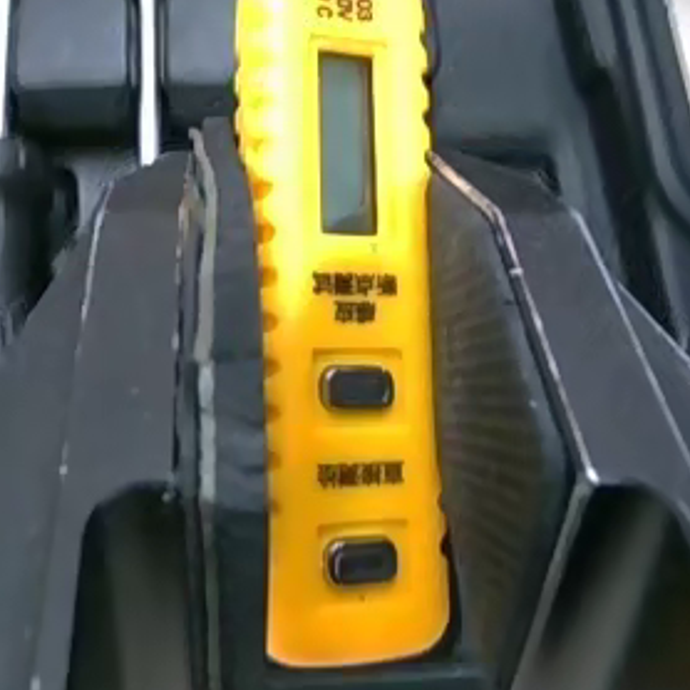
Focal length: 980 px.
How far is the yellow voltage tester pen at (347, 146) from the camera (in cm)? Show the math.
True span ≈ 1.8 cm
Endpoints: (242, 151), (428, 143)
Apparent span = √((428 − 242)² + (151 − 143)²) = 186 px
Depth = focal length × true span ÷ apparent span = 980 × 1.8 ÷ 186 = 9.5 cm
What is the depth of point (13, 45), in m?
0.182
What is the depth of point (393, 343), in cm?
8.5
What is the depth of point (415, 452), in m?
0.084
